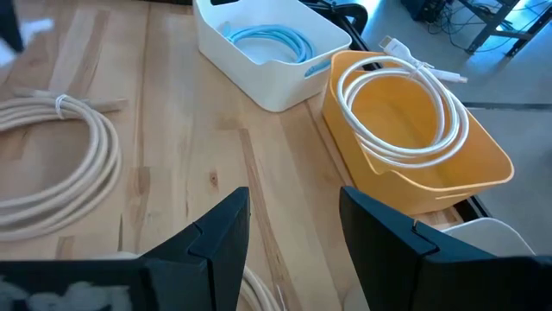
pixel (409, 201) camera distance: 25.9 cm.
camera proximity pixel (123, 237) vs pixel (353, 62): Pixel (123, 237).
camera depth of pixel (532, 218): 171.0 cm.
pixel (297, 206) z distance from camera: 28.8 cm.
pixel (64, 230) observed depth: 22.6 cm.
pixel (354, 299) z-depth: 23.8 cm.
